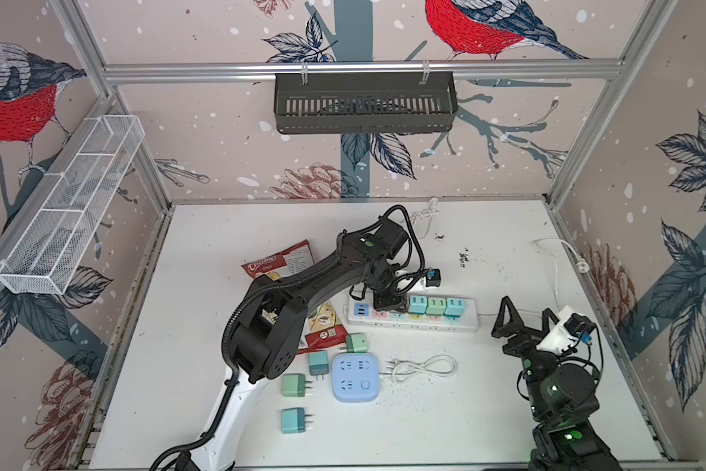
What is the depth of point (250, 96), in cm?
101.8
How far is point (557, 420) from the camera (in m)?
0.622
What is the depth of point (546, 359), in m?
0.702
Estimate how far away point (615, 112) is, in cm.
100.2
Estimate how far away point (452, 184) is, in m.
1.229
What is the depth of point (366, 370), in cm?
87.3
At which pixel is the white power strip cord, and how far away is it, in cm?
(583, 266), 110.5 cm
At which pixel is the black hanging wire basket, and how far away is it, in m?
(304, 102), 0.956 m
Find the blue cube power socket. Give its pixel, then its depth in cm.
(355, 378), 86.4 cm
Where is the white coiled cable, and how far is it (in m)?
(439, 363), 0.908 m
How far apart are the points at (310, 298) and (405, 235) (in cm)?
29.5
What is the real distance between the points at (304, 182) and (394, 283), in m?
0.517
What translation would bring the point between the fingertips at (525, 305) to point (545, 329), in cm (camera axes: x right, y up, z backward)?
4.2, -4.8, -0.5
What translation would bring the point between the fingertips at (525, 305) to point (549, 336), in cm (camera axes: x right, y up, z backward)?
-0.5, -3.5, 10.1
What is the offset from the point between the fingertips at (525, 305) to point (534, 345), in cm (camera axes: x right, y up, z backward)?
-2.5, -5.3, 9.1
